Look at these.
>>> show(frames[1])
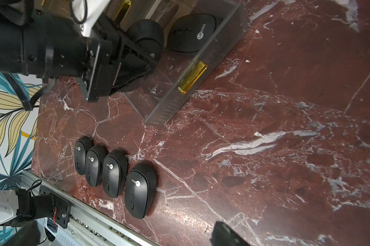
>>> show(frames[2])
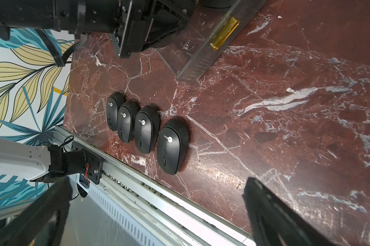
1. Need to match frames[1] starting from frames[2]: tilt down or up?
Up
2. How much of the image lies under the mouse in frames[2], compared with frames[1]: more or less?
More
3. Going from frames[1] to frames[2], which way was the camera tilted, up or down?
Down
